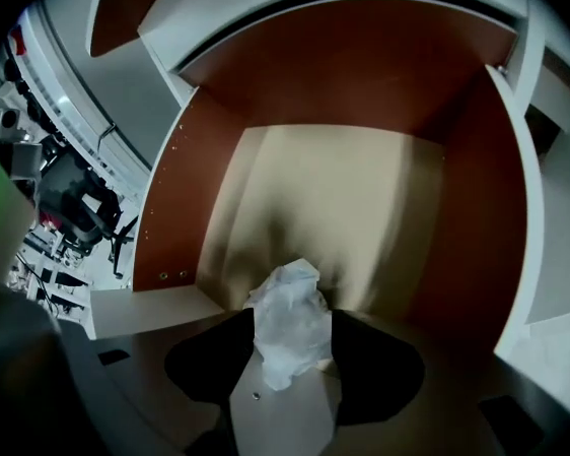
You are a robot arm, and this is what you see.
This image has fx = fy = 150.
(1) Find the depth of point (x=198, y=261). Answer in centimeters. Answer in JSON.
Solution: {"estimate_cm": 23.4}
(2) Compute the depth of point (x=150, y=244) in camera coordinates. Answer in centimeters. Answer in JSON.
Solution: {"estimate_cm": 16.2}
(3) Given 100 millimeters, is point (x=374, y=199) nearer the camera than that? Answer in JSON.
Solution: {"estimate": false}
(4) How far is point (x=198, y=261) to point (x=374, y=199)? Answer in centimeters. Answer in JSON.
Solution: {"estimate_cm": 27.0}
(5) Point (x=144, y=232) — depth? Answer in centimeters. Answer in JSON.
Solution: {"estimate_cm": 15.2}
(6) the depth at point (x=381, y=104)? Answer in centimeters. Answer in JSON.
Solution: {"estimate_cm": 11.1}
